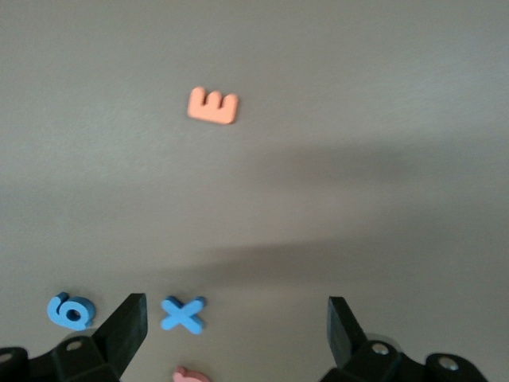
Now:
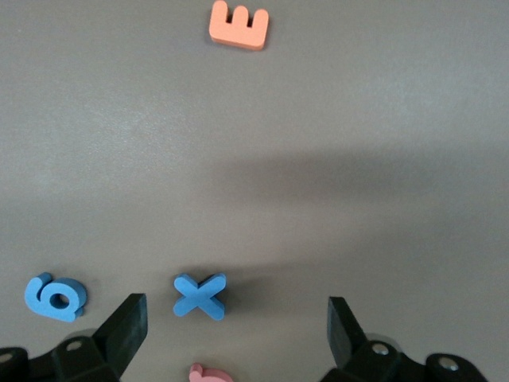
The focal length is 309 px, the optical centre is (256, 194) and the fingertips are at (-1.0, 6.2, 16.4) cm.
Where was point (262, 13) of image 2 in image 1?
[233, 96]
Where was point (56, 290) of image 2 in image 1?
[70, 307]
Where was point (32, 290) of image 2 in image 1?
[52, 306]
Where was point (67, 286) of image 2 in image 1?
[80, 304]
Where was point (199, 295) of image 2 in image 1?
[182, 314]
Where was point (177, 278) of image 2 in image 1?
[164, 300]
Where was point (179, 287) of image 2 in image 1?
[165, 308]
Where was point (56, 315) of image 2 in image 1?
[71, 326]
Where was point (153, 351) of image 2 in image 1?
[145, 355]
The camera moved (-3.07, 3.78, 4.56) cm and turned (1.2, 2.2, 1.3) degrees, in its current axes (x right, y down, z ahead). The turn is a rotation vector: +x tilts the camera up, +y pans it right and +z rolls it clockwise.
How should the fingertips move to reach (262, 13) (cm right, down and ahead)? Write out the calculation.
Same point in image 1: (233, 96)
Lens distortion: small
With the camera's turn undone = (233, 96) rotated by (-1.2, -2.2, -1.3) degrees = (219, 103)
Shift in y = 103 − 13 = 90 px
Pixels from centre = 103 − 194 = -91 px
Depth = (focal length × move down − pixels from centre × move ahead) / shift = (309 × 3.78 − (-91) × 4.56) / 90 = (1168.02 − (-414.96)) / 90 = 1582.98 / 90 = 17.6 cm
Right of the camera = (x − centre x) × depth / focal length = (262 − 256) × 17.6 / 309 = 0.3 cm
Down from the camera = (y − centre y) × depth / focal length = (13 − 194) × 17.6 / 309 = -10.3 cm
Offset = (right, down, depth) − fingertips = (0.3, -10.3, 17.6) − (-1.0, 6.2, 16.4) = (1.3, -16.5, 1.2) cm
Would closing now pinch that exact spot? no
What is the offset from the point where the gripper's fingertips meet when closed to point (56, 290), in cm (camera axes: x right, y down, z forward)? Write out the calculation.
Same point in image 1: (70, 307)
Lens distortion: small
With the camera's turn undone = (70, 307) rotated by (-1.2, -2.2, -1.3) degrees = (55, 322)
Shift in y = 322 − 290 = 32 px
Pixels from centre = 322 − 194 = 128 px
Depth = (focal length × move down − pixels from centre × move ahead) / shift = (309 × 3.78 − 128 × 4.56) / 32 = (1168.02 − 583.68) / 32 = 584.34 / 32 = 18.3 cm
Right of the camera ≈ -12.0 cm
Down from the camera ≈ 5.8 cm
Offset = (right, down, depth) − fingertips = (-12.0, 5.8, 18.3) − (-1.0, 6.2, 16.4) = (-11.0, -0.4, 1.9) cm
Would closing now pinch that exact spot? no
